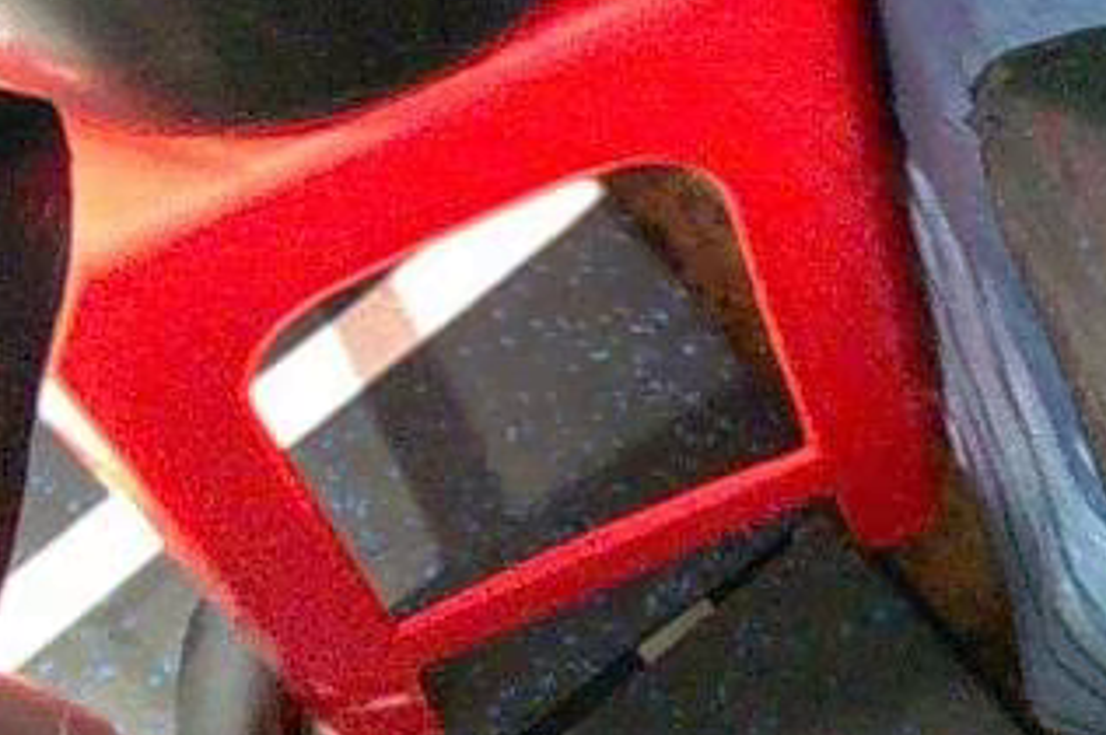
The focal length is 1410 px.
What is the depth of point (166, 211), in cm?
37.9
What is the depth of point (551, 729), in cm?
66.1
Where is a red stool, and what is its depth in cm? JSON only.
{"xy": [698, 47], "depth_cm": 38.8}
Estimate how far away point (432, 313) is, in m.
0.785
